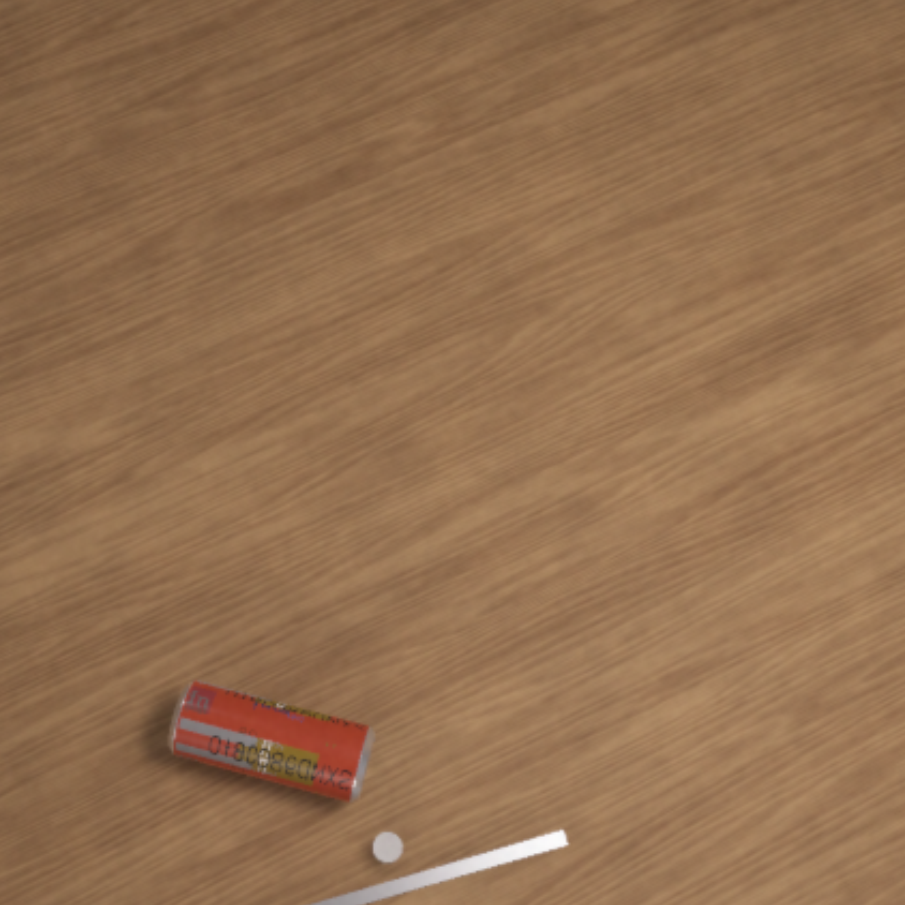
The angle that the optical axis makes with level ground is 67 degrees.
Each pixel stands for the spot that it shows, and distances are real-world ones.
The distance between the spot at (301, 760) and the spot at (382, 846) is 84 mm.
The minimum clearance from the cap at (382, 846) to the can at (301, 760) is 28 mm.
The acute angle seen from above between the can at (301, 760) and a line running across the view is 13 degrees.
